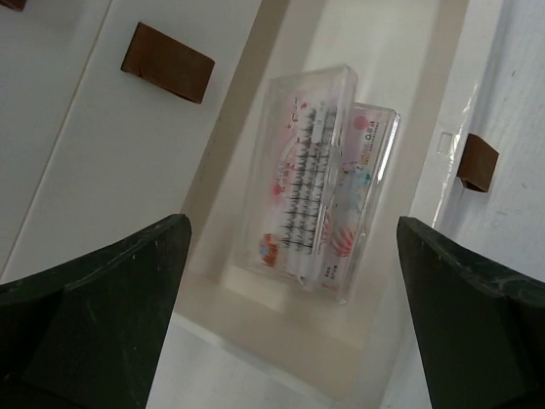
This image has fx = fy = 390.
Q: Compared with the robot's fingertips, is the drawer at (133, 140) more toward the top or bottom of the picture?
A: top
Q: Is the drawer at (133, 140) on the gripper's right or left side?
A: left
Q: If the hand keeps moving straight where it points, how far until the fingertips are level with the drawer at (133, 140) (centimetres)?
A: 3.5
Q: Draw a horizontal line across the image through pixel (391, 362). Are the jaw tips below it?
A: no
